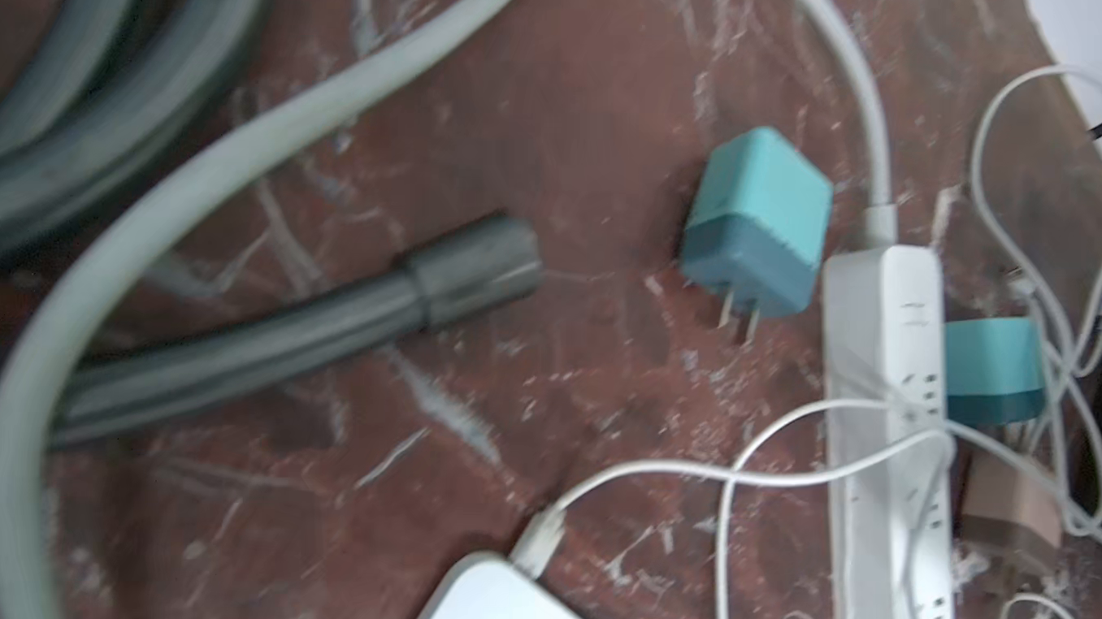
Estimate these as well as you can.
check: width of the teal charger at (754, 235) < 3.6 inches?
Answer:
Yep.
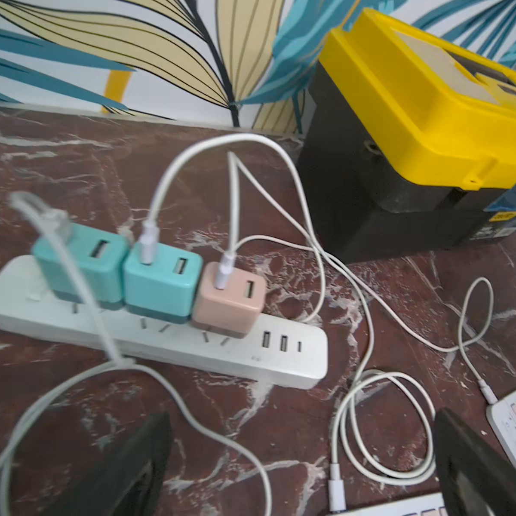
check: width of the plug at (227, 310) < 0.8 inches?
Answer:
Nope.
